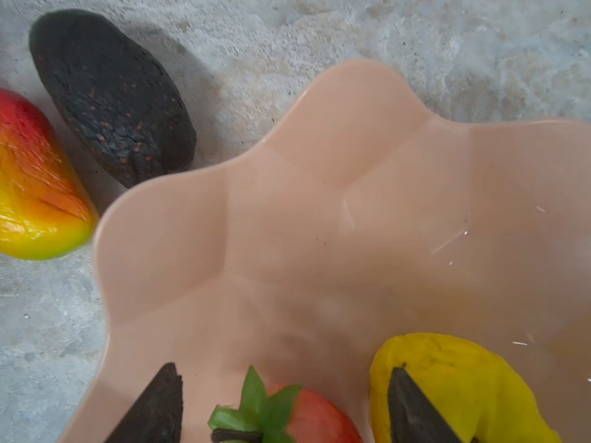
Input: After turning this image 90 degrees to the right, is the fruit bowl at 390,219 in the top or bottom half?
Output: bottom
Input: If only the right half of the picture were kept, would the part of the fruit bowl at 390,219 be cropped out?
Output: no
